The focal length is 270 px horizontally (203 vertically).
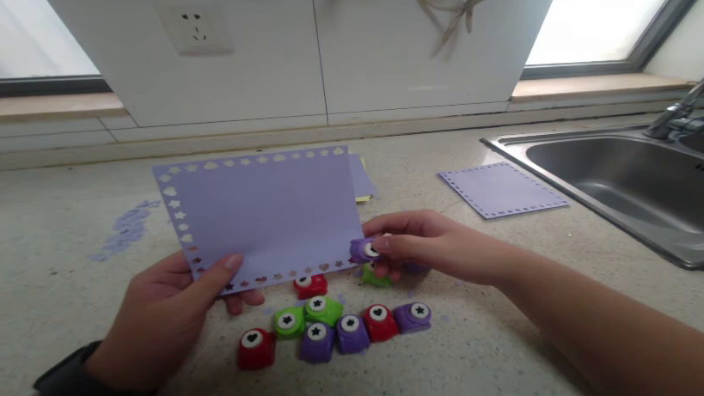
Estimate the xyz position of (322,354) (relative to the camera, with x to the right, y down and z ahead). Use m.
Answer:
(-0.024, 0.170, 0.242)

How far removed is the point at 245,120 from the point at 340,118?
0.195 metres

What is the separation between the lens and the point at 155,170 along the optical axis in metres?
0.200

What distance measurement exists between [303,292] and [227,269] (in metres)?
0.090

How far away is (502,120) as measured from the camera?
643mm

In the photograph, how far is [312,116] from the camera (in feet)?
1.807

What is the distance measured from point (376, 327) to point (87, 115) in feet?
2.189

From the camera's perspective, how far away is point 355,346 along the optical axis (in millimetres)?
249

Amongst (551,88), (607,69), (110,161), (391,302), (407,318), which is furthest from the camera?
(607,69)

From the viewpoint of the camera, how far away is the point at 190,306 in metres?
0.214

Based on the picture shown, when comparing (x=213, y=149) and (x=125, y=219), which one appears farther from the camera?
(x=213, y=149)

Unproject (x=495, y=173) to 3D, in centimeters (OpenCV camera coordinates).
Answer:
(25.8, -6.0, 47.0)

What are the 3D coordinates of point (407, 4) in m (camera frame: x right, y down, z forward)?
(0.093, -0.431, 0.403)

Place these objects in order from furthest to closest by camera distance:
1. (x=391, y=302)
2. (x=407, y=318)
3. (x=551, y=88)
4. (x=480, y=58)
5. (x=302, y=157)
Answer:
(x=551, y=88) > (x=480, y=58) > (x=391, y=302) > (x=407, y=318) > (x=302, y=157)

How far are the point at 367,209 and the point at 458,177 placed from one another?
185 mm

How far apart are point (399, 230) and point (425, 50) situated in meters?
0.472

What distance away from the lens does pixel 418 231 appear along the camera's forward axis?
24.5 centimetres

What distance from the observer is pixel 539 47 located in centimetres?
79.5

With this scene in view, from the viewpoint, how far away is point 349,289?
30.3cm

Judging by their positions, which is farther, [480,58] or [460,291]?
[480,58]

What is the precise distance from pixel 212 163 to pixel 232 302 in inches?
6.43

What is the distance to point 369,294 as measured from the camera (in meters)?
0.296

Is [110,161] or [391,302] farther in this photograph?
[110,161]
